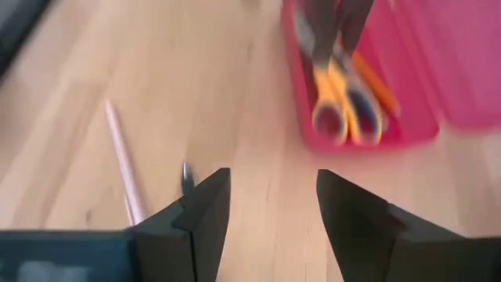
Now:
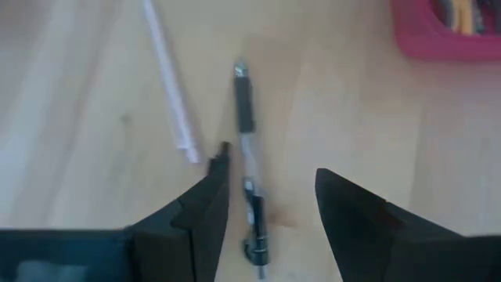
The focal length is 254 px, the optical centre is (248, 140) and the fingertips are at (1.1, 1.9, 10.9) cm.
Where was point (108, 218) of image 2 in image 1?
out of view
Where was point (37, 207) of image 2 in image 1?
out of view
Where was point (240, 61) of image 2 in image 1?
[186, 160]
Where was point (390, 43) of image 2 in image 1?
[297, 141]
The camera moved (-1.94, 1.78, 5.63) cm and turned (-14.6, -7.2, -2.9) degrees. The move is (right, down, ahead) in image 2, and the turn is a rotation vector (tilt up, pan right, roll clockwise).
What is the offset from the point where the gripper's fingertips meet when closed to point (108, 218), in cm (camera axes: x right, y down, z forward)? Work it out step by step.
Match in image 1: out of view, so can't triangulate
Estimated depth: about 16.0 cm
Right of the camera = (x - centre x) * depth / focal length = (108 - 248) * 16.0 / 254 = -8.8 cm
Down from the camera = (y - centre y) * depth / focal length = (218 - 140) * 16.0 / 254 = 4.9 cm
From the fingertips = (right, down, depth) - fingertips = (-8.8, 4.9, 16.0) - (1.1, 1.9, 10.9) = (-9.9, 3.0, 5.1) cm
Would closing now pinch that exact spot? no
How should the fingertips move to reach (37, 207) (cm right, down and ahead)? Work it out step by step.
Match in image 1: out of view, so can't triangulate
Estimated depth: about 15.9 cm
Right of the camera: about -13.4 cm
Down from the camera: about 4.3 cm
From the fingertips = (right, down, depth) - fingertips = (-13.4, 4.3, 15.9) - (1.1, 1.9, 10.9) = (-14.5, 2.4, 5.0) cm
Would closing now pinch that exact spot? no
